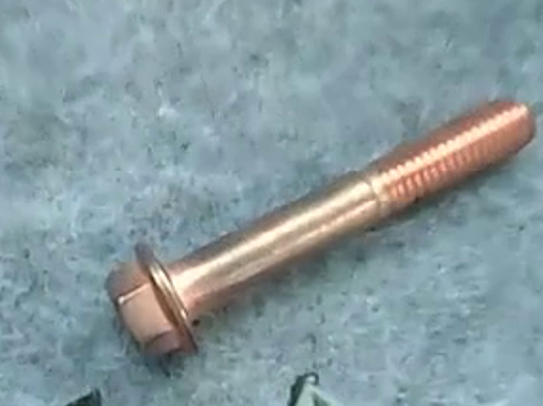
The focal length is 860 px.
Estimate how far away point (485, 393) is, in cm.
14.7
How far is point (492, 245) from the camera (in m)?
0.146
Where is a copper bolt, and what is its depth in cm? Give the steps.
Location: (306, 226)
Opposite edges: (122, 323), (489, 102)
Apparent span = sqrt((489 - 122)^2 + (323 - 102)^2) = 428 px
True span: about 7.1 cm
Distance from the camera = focal length * true span / apparent span = 860 * 7.1 / 428 = 14.3 cm
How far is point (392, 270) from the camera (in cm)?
14.6
